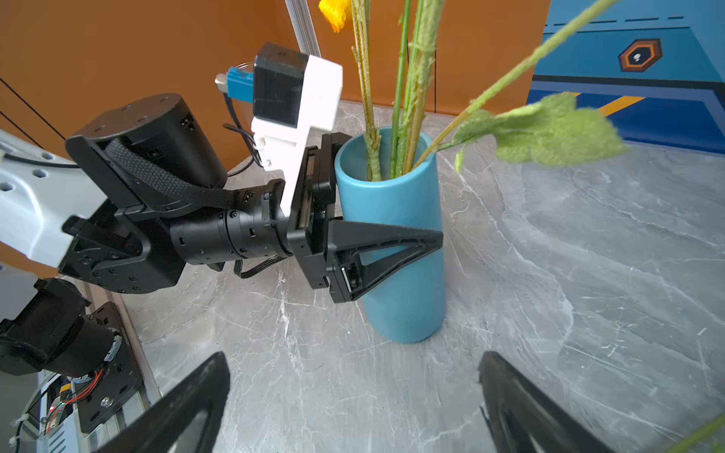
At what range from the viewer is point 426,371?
0.276 meters

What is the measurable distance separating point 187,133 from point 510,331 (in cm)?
34.9

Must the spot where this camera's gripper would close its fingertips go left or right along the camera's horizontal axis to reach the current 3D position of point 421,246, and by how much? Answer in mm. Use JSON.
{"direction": "right", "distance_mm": 48}

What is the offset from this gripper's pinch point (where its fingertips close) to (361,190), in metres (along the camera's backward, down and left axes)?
(-0.061, -0.067, -0.006)

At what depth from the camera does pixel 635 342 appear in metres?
0.252

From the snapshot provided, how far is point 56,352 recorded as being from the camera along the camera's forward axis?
1.035 feet

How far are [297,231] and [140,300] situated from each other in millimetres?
459

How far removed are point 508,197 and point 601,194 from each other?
0.398ft

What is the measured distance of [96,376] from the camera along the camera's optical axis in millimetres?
351

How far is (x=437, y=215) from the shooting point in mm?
187

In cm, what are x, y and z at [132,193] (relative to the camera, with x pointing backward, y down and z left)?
(-16.9, -1.6, 14.7)

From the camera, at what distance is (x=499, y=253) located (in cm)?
34.8

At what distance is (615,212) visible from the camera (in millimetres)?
348

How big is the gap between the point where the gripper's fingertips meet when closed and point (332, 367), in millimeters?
238

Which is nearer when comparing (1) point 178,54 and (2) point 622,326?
(2) point 622,326

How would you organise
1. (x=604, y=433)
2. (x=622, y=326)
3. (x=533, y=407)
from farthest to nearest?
(x=622, y=326) > (x=604, y=433) > (x=533, y=407)

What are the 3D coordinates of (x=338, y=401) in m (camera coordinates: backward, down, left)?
(-0.278, 0.187, 0.017)

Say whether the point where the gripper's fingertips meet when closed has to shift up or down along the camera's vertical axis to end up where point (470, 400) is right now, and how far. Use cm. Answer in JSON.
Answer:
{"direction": "down", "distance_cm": 11.8}

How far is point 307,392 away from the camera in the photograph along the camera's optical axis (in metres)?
0.290

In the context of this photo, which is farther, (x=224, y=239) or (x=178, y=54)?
(x=178, y=54)

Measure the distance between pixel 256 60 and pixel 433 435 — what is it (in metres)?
0.317

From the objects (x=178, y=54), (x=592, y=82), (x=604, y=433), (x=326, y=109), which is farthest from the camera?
(x=178, y=54)

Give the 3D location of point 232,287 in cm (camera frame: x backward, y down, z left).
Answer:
(-41.6, 10.5, 19.8)

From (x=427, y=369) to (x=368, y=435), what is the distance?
0.278 ft

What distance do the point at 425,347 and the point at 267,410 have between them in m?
0.191

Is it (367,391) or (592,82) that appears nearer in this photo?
(367,391)

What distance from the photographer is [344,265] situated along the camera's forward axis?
0.161 metres
